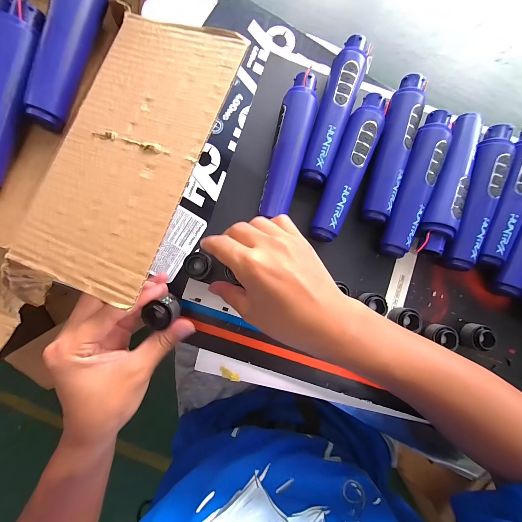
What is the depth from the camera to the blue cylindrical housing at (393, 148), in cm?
29.4
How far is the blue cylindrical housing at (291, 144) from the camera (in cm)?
28.3
